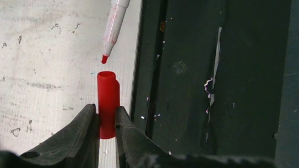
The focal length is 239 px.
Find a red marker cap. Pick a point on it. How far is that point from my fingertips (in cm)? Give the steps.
Where the fingertips would meet: at (105, 110), depth ≈ 14.9 cm
Red marker cap: at (107, 103), depth ≈ 14.1 cm
Forward = object depth - fingertip depth = 14.1 - 14.9 = -0.8 cm
Right of the fingertips ≈ 0.1 cm
Down from the fingertips ≈ -0.5 cm
Distance = sqrt(forward^2 + right^2 + down^2) = sqrt((-0.8)^2 + 0.1^2 + (-0.5)^2) = 0.9 cm
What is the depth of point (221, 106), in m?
0.266
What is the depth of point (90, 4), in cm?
30.1
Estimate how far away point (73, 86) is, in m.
0.301
